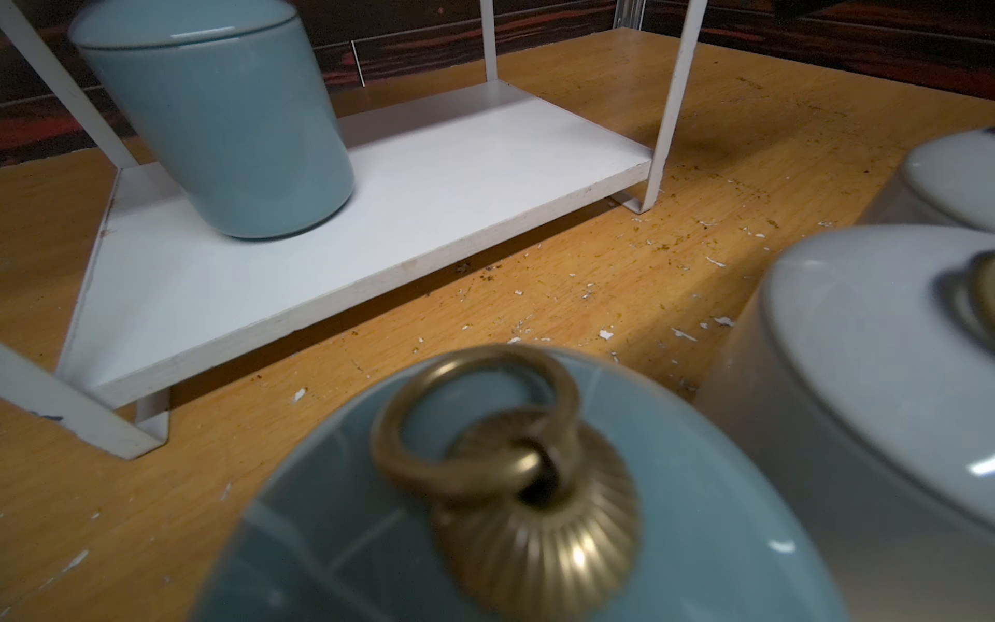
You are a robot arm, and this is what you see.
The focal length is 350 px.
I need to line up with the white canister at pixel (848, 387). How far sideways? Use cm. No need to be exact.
6 cm right, roughly.

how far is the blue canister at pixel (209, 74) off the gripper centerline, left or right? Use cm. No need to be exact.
10 cm left.

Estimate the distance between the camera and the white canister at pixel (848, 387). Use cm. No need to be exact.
The depth is 6 cm.

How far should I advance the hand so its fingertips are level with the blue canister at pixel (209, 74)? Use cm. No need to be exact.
About 8 cm along the axis.

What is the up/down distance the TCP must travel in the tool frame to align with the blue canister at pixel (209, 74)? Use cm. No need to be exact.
Nudge it 10 cm up.

